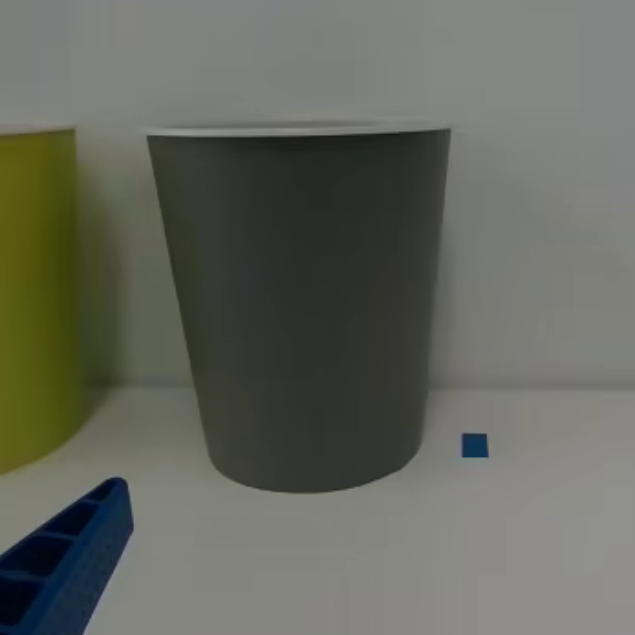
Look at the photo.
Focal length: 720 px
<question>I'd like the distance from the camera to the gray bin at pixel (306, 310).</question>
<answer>Roughly 41.5 centimetres.</answer>
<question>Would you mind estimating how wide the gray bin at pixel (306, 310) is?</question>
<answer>Roughly 16.2 centimetres.</answer>
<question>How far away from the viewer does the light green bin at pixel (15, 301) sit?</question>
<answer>Roughly 46.2 centimetres.</answer>
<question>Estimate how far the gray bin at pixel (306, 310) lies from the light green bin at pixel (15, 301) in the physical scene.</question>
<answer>Roughly 20.1 centimetres.</answer>
